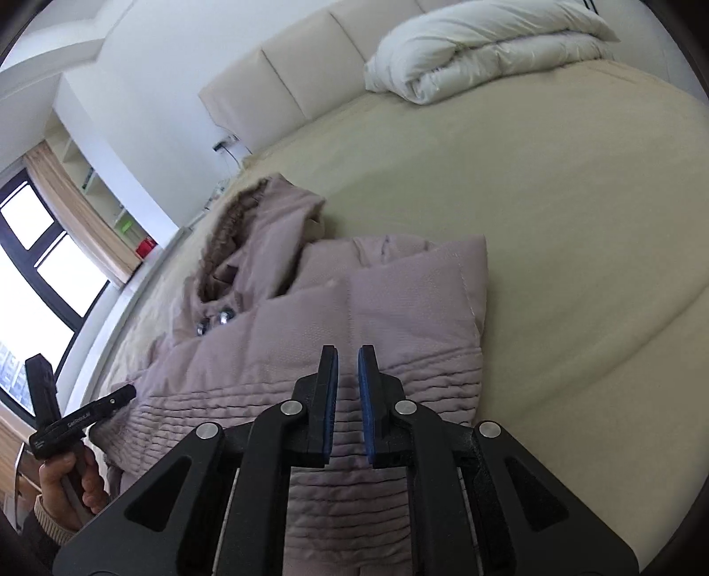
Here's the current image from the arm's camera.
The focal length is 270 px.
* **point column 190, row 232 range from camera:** 168.1 cm
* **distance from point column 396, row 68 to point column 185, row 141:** 168.6 cm
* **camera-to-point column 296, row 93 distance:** 122.1 cm
